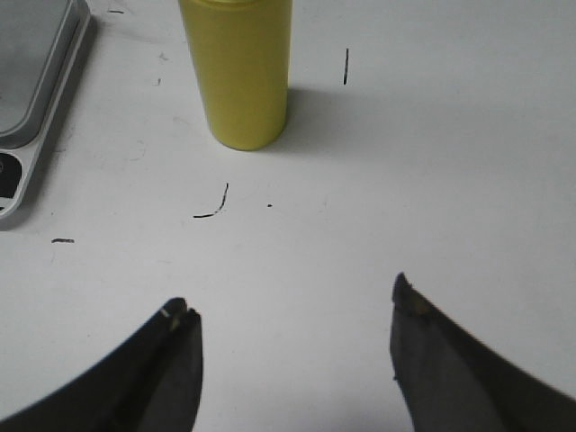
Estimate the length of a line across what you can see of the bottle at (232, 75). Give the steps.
Real span ~ 5.9 cm
Endpoints: (196, 75), (288, 75)
Apparent span = 288 - 196 = 92 px
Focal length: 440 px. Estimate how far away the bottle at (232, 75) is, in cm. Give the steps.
Distance = focal length * real span / apparent span = 440 * 5.9 / 92 = 28.2 cm
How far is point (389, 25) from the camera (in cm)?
40.4
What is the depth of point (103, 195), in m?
0.329
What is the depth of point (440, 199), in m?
0.338
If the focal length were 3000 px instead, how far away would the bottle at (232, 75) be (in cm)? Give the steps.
Distance = focal length * real span / apparent span = 3000 * 5.9 / 92 = 192.4 cm
